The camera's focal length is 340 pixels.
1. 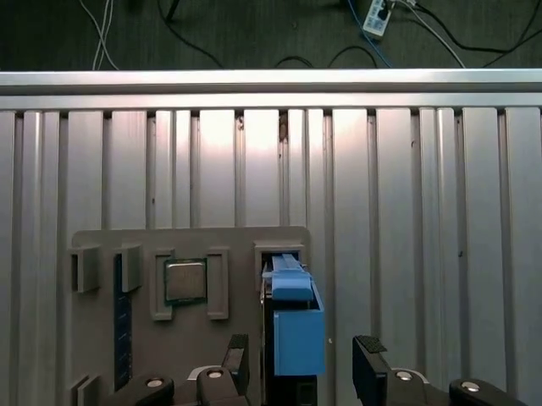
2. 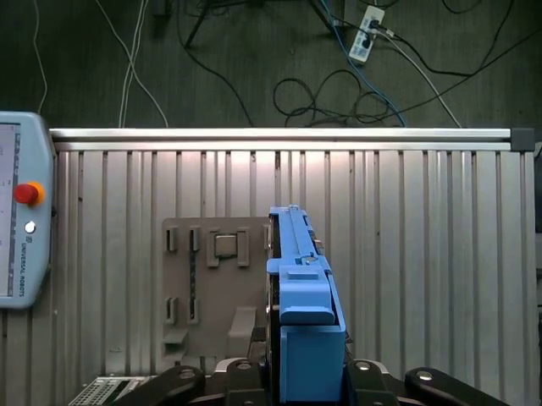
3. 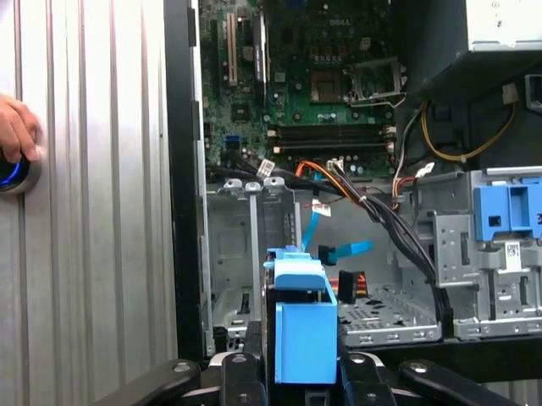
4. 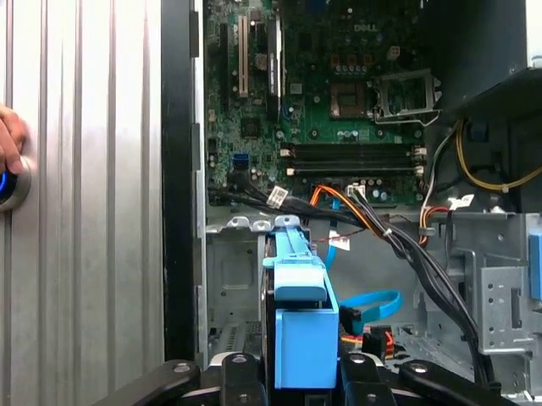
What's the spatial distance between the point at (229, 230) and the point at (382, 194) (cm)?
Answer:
Best guess: 20.5 centimetres.
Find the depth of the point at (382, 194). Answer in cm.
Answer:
Depth: 37.0 centimetres.
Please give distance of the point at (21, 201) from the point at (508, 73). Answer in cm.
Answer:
About 50.0 centimetres apart.
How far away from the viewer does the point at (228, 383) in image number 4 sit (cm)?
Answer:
Estimated at 9.5 centimetres.
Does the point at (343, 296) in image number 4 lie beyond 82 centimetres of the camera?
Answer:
No
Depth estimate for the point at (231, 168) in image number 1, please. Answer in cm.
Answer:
Its depth is about 29.7 centimetres.
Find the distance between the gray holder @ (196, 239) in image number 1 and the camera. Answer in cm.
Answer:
Approximately 28.6 centimetres.
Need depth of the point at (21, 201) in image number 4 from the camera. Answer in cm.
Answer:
I'd estimate 38.6 centimetres.
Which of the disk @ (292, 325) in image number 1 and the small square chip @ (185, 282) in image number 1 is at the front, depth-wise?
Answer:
That's the disk.
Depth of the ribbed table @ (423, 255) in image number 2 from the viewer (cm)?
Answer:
It's roughly 53.5 centimetres from the lens.
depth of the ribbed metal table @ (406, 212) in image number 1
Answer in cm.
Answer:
It's roughly 29.9 centimetres from the lens.
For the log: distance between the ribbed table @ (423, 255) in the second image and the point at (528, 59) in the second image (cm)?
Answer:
My estimate is 135.2 centimetres.
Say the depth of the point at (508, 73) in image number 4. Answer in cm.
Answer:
It's roughly 25.8 centimetres from the lens.
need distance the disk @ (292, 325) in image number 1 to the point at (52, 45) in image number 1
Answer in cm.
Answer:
The distance is about 140.9 centimetres.
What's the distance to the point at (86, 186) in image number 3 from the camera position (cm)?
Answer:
About 42.9 centimetres from the camera.
